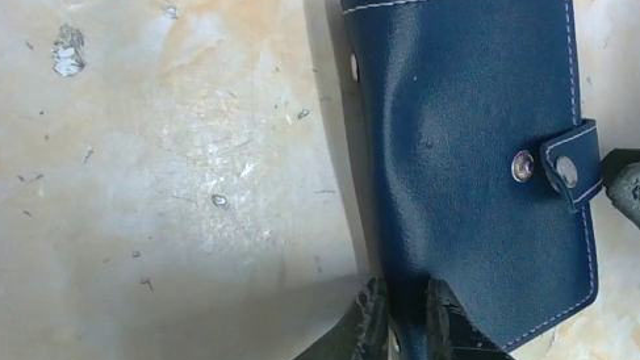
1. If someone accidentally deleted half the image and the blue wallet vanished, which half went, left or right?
right
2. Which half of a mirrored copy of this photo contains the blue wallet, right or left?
left
